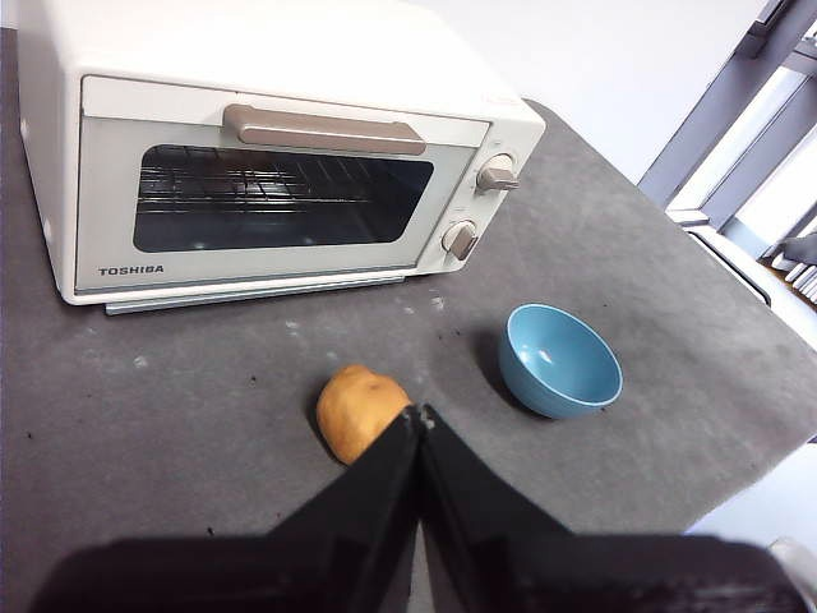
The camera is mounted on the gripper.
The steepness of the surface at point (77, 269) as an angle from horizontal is 89°.
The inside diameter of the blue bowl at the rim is 10.9 centimetres.
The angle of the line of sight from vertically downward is 51°.
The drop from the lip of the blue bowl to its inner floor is 4.9 centimetres.
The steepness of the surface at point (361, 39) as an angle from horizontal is 1°.
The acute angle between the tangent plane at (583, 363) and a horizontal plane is 58°.
